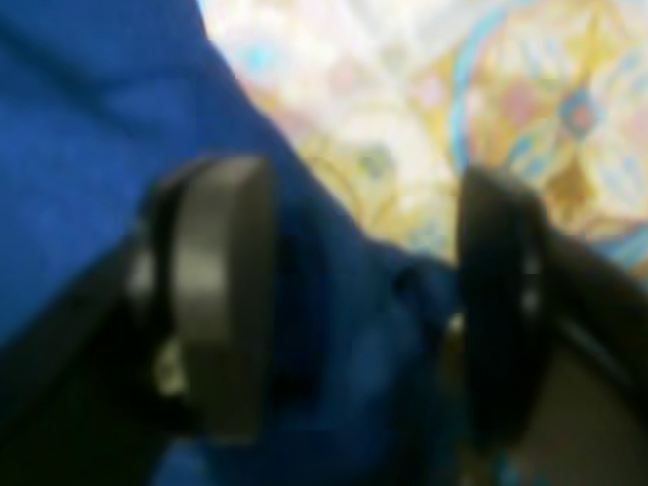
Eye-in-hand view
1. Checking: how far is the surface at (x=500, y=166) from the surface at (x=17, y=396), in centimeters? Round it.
Straight line: 17 cm.
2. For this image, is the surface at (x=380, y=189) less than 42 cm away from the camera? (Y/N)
Y
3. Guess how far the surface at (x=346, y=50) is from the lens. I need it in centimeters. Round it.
It's roughly 21 cm from the lens.
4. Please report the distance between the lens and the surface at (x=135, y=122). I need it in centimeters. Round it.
About 20 cm from the camera.
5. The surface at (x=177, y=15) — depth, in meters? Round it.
Somewhere near 0.20 m.
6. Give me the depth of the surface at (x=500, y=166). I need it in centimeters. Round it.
21 cm.
